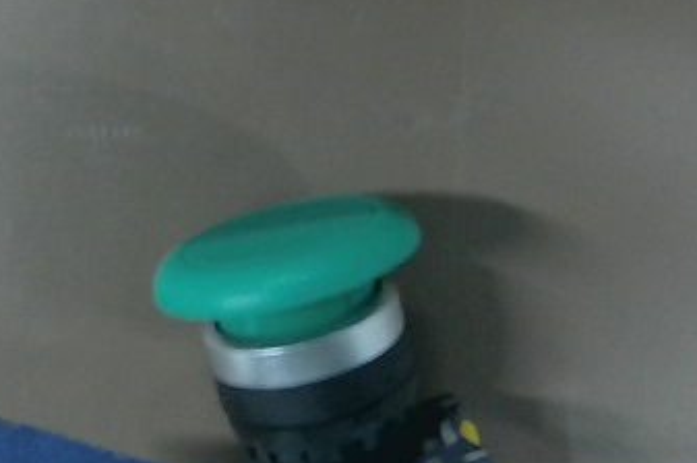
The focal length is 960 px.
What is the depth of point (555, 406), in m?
0.17
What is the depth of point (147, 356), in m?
0.16
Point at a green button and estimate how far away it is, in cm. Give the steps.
Location: (290, 271)
Opposite edges: (164, 310), (418, 235)
Size in pixels = sqrt((418 - 164)^2 + (310 - 235)^2) = 265 px
True size ≈ 3.9 cm
Depth = focal length * true size / size in pixels = 960 * 3.9 / 265 = 14.1 cm
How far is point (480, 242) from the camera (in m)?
0.17
